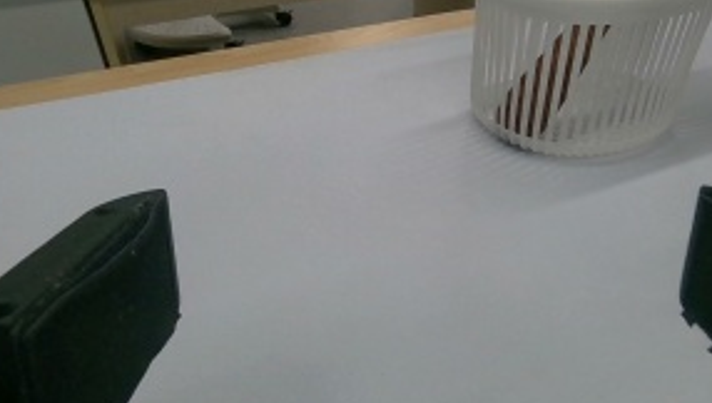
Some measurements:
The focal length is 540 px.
The spot at (648,292) sits 223 mm from the camera.
The spot at (78,125) sits 352 mm from the camera.
The spot at (70,118) sits 360 mm from the camera.
